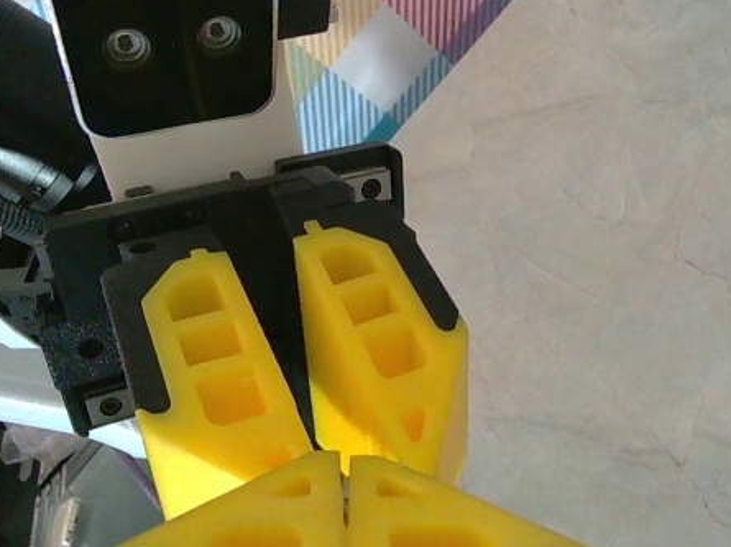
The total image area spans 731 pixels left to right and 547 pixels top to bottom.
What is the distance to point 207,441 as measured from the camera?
0.346 ft

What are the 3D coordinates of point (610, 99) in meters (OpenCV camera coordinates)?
(0.178, -0.128, 0.473)

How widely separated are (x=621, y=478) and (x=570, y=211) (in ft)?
0.604

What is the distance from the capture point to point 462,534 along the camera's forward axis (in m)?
0.070

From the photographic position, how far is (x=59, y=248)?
14.1 cm

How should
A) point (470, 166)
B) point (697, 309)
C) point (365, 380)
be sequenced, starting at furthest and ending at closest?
point (470, 166)
point (697, 309)
point (365, 380)

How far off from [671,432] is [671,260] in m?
0.102

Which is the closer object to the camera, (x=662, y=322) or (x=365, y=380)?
(x=365, y=380)

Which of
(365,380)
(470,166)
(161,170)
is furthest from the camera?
(470,166)

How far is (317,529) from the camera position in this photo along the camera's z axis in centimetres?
6.9

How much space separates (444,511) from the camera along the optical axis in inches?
2.86

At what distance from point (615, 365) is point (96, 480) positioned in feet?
2.303

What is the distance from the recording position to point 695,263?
375mm

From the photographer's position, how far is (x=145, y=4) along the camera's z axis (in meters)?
0.124

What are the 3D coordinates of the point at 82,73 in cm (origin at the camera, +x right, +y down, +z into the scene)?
(-6.2, -4.4, 13.7)

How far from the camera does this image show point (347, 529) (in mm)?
70

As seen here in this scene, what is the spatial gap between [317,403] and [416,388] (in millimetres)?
44

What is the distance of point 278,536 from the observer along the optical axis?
0.070 metres

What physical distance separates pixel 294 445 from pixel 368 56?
24.54 inches

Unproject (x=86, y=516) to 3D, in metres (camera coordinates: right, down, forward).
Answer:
(-0.352, 0.306, 0.806)

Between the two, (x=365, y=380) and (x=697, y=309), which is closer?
(x=365, y=380)

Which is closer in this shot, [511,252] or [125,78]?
[125,78]
